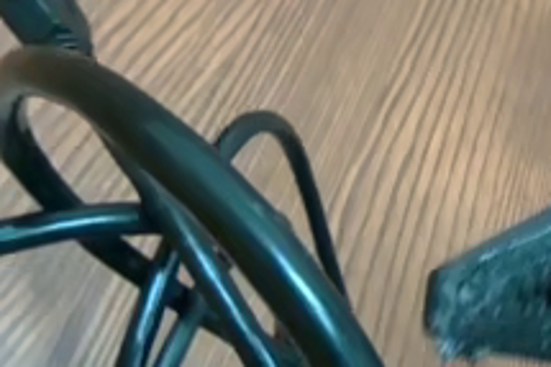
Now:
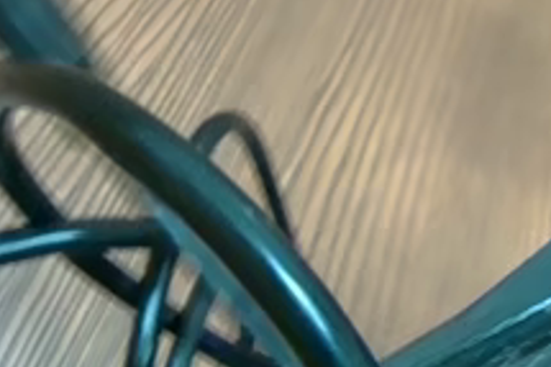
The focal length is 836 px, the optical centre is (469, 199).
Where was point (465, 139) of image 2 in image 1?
[523, 138]
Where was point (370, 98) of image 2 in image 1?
[433, 95]
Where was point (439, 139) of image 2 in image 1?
[498, 137]
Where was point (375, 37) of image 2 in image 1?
[438, 36]
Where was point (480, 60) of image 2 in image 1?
[537, 61]
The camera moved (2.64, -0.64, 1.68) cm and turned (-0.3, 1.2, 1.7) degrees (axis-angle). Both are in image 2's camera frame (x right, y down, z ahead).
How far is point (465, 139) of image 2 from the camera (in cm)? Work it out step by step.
Same point in image 1: (523, 138)
Lens distortion: small
Corrected for the turn = (523, 138) rotated by (0.3, -1.2, -1.7) degrees = (504, 132)
Disparity in x = 504 - 465 = 39 px
Pixels from centre = 504 - 469 = 35 px
Depth = (focal length * move right - pixels from centre * move ahead) / disparity = (836 * 2.64 - 35 * 1.68) / 39 = (2207.04 - 58.8) / 39 = 2148.24 / 39 = 55.1 cm
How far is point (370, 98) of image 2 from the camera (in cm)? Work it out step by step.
Same point in image 1: (433, 95)
Lens distortion: small
Corrected for the turn = (433, 95) rotated by (0.3, -1.2, -1.7) degrees = (412, 92)
Disparity in x = 412 - 370 = 42 px
Pixels from centre = 412 - 469 = -57 px
Depth = (focal length * move right - pixels from centre * move ahead) / disparity = (836 * 2.64 - (-57) * 1.68) / 42 = (2207.04 - (-95.76)) / 42 = 2302.8 / 42 = 54.8 cm
